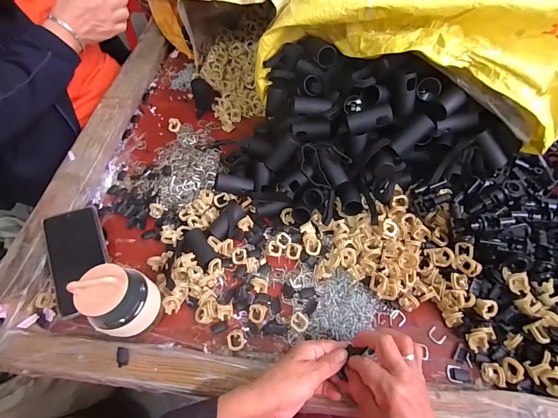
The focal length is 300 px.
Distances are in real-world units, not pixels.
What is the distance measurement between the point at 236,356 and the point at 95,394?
2.053 feet

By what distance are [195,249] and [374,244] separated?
265mm

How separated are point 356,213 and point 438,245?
0.405 feet

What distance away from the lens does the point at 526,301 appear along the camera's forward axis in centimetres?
39.2

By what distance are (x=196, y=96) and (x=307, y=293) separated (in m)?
0.45

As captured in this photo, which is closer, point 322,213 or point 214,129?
point 322,213

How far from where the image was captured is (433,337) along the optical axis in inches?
15.88

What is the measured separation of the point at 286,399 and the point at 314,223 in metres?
0.25

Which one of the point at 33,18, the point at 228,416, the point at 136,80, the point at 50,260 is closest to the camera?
the point at 228,416

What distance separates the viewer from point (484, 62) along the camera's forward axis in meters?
0.38

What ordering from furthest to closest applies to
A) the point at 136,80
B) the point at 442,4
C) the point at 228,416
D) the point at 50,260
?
1. the point at 136,80
2. the point at 50,260
3. the point at 442,4
4. the point at 228,416

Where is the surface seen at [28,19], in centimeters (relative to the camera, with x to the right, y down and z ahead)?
(-42.0, -31.9, 51.1)

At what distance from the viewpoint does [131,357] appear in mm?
398

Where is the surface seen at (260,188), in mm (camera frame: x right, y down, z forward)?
(-31, -34, 507)

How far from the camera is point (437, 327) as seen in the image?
0.41 meters

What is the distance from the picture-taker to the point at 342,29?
456 millimetres

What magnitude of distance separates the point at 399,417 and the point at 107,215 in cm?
51.3

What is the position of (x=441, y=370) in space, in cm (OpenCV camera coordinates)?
(20.5, 20.4, 38.6)

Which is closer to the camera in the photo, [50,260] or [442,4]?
[442,4]

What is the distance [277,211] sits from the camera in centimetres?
49.5

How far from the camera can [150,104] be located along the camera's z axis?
0.67 meters

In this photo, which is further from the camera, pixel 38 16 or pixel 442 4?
pixel 38 16

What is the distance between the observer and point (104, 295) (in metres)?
0.35
